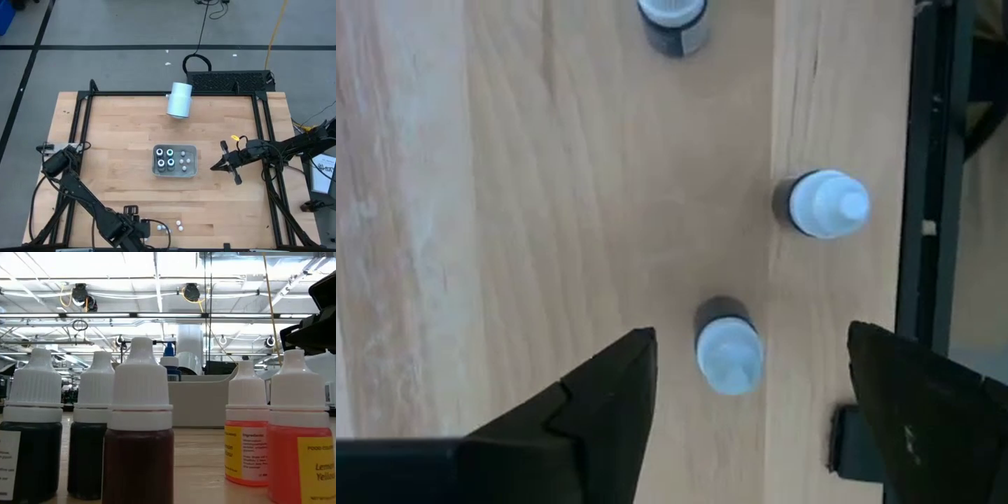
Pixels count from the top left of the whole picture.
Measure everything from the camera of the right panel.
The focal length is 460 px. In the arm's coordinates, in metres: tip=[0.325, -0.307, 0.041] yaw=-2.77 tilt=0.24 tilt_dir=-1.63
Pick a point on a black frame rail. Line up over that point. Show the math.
Black frame rail: at (934, 210)
Where the gripper would land: (740, 321)
Error right in the image ≈ 0.072 m
Error up in the image ≈ 0.029 m
Image right, in the arm's axes = (cos(yaw), sin(yaw)) = (cos(-2.77), sin(-2.77)) = (-0.932, -0.363)
Image up, in the arm's axes = (-sin(yaw), cos(yaw)) = (0.363, -0.932)
Move = error right * image right + error up * image up = 0.072 * (-0.932, -0.363) + 0.029 * (0.363, -0.932) = (-0.057, -0.053) m
Target = tip + move = (0.325, -0.307) + (-0.057, -0.053) = (0.268, -0.360) m
Distance to move = sqrt((-0.057)^2 + (-0.053)^2) = 0.078 m
Already lined up (within 0.02 m)? 0.078 >= 0.02, so no
